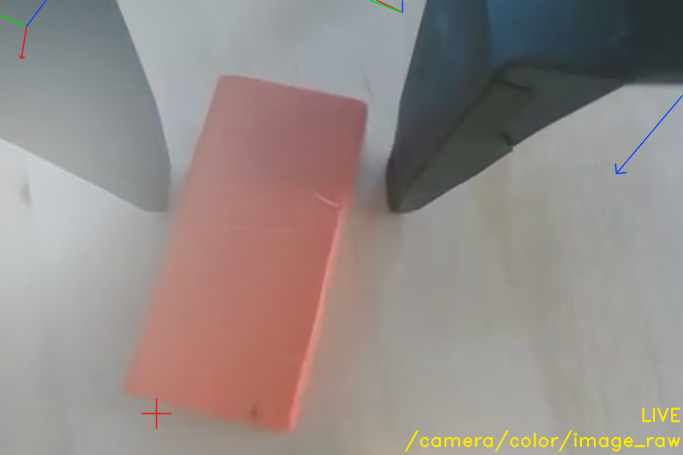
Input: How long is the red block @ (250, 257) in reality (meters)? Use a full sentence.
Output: Measured along its longest side, the red block @ (250, 257) is about 0.059 m.
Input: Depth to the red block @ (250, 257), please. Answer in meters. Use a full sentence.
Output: From the viewpoint of this photo, the red block @ (250, 257) is 0.090 m away.
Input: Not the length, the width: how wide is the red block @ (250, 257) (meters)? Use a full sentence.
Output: The red block @ (250, 257) measures 0.028 m across.
